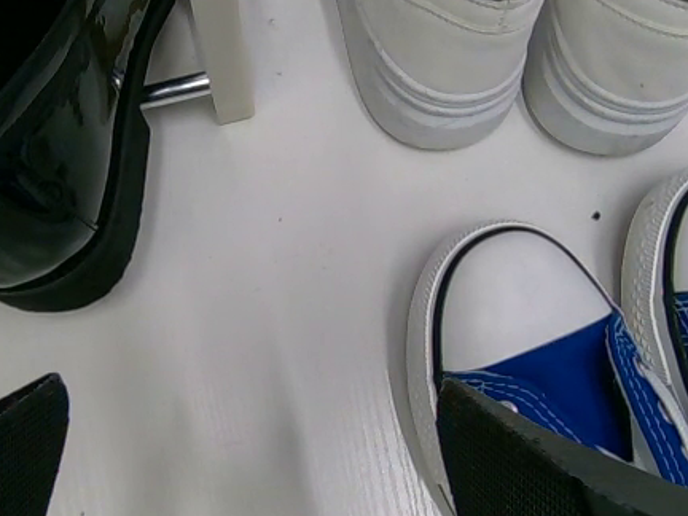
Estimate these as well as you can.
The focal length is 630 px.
[request] Which way should someone move the blue sneakers located at column 575, row 386 so it appears centred left-to-right in the photo, with the camera unchanged?
[reply] left
[request] Moving 25 mm along the pointing direction, do the gripper's fingertips undershoot the blue sneakers located at column 575, row 386? Return a boolean.
[reply] True
